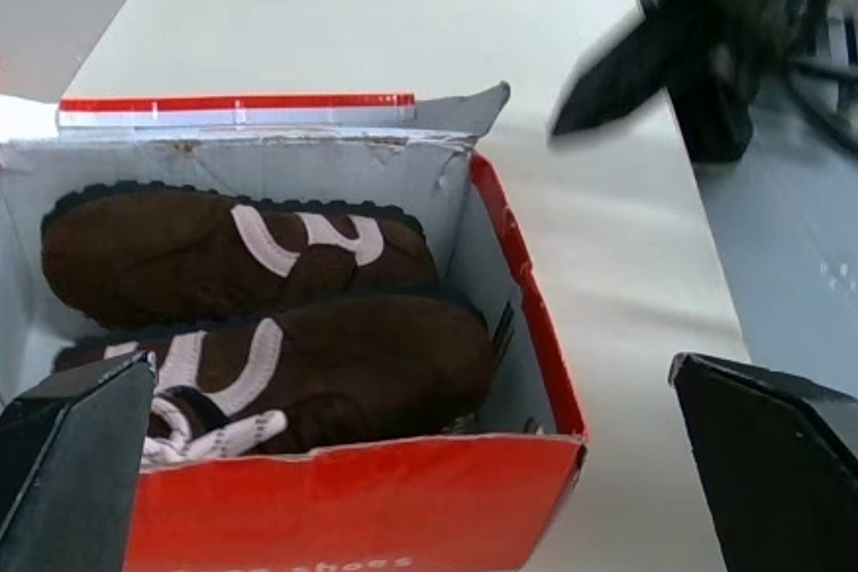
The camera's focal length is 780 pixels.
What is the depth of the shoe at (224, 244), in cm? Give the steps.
Actual span ~ 14.7 cm
Opposite edges: (44, 265), (416, 223)
Span in the image = sqrt((416 - 44)**2 + (265 - 223)**2) = 374 px
Distance = focal length * actual span / span in the image = 780 * 14.7 / 374 = 30.7 cm
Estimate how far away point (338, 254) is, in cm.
30.0
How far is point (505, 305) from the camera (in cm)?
28.9
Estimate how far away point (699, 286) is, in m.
0.391
